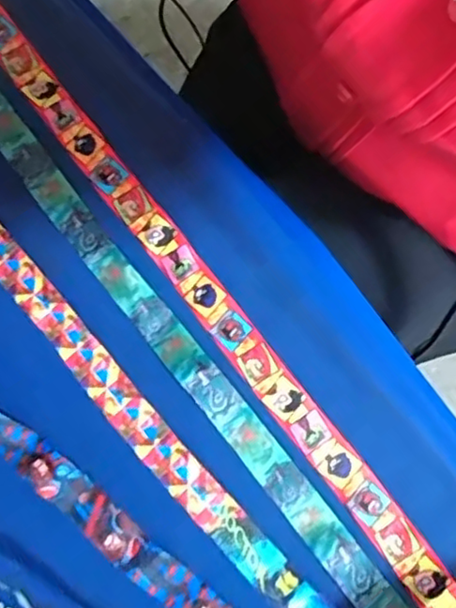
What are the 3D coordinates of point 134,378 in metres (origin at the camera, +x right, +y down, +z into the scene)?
(-0.048, 0.037, 0.336)

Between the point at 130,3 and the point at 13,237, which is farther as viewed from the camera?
the point at 130,3

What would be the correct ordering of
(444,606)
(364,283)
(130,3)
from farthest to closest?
(130,3)
(364,283)
(444,606)

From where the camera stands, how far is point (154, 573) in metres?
0.327

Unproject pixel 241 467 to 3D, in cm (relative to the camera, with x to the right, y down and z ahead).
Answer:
(0.8, 8.0, 32.9)

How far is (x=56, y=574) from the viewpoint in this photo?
0.339 meters

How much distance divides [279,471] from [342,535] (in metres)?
0.042

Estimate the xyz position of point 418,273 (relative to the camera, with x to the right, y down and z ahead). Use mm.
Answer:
(125, -21, 408)

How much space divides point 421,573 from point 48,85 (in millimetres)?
320

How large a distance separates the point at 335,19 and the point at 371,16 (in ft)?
0.070

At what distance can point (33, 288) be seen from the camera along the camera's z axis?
0.338m

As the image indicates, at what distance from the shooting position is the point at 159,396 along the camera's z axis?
0.334 m

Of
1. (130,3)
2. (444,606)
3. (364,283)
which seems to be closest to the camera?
(444,606)

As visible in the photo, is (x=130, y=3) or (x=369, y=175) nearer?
(x=369, y=175)

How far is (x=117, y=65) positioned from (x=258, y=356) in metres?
0.217

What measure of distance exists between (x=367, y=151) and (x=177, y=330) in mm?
168

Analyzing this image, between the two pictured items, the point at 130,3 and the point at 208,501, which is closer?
the point at 208,501

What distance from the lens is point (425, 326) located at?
42.7 centimetres

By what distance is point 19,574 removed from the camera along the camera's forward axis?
1.098 ft

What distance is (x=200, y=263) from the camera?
33.7cm

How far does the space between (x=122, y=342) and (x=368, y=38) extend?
0.638 feet

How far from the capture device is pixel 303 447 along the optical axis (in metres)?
0.328

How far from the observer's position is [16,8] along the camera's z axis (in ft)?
1.230
